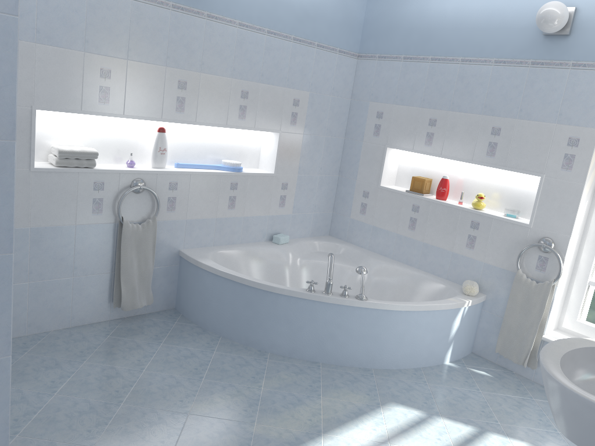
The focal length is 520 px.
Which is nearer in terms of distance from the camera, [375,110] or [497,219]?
[497,219]

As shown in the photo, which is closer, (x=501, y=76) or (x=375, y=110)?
(x=501, y=76)

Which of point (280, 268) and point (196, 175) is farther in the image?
point (280, 268)

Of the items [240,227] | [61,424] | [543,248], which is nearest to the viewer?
[61,424]

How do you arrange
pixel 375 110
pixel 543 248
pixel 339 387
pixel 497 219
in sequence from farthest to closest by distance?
pixel 375 110, pixel 497 219, pixel 543 248, pixel 339 387

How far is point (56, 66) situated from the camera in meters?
2.79

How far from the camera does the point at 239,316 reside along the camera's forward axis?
3321mm

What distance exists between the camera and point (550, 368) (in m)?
1.65

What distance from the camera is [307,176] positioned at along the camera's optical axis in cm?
431

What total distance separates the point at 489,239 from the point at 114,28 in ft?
9.05

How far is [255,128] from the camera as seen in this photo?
12.5 ft

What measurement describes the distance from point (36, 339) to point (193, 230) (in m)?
1.20

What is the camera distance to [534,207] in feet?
11.0

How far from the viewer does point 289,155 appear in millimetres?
4117

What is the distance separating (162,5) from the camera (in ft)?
10.2

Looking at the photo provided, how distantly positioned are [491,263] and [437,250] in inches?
16.7

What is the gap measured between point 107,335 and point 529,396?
8.69 ft

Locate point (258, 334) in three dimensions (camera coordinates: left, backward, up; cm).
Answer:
(25, -329, -71)

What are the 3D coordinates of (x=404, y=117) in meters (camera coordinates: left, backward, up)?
(-0.84, -4.05, 0.83)

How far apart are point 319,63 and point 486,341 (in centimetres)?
244

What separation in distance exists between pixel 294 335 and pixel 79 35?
214 centimetres

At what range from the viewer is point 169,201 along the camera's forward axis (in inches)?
137

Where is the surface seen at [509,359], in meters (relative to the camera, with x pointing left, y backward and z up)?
(-1.42, -3.45, -0.92)
